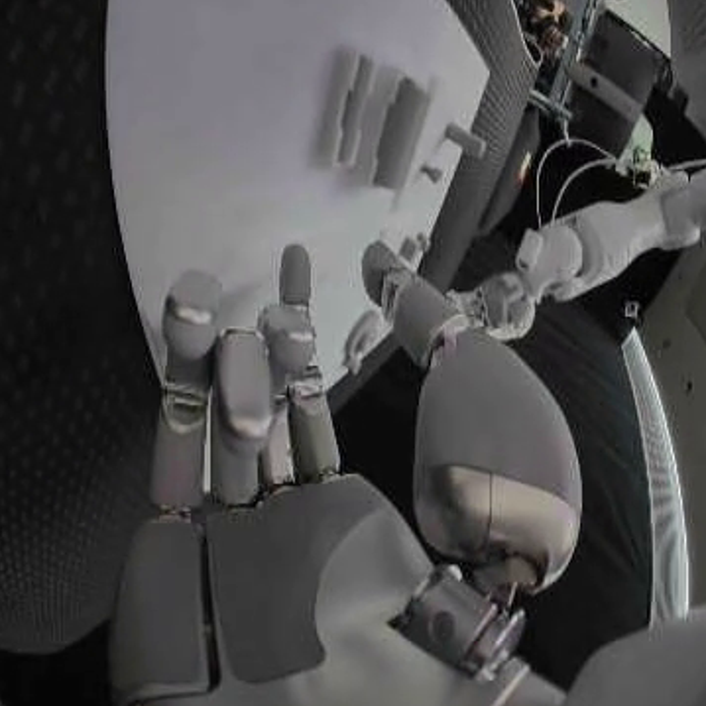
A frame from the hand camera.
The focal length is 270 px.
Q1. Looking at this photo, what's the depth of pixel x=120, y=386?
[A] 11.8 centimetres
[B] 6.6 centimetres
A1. [A] 11.8 centimetres

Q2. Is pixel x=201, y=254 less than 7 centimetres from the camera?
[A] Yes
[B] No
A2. [B] No

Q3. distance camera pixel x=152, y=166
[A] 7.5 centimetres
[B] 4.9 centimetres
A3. [A] 7.5 centimetres

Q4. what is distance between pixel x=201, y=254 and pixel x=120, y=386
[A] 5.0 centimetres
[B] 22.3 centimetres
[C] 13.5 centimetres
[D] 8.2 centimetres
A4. [D] 8.2 centimetres

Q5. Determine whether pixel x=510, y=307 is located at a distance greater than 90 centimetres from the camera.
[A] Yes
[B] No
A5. [B] No

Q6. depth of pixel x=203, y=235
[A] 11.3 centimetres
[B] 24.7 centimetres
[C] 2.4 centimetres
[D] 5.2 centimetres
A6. [A] 11.3 centimetres

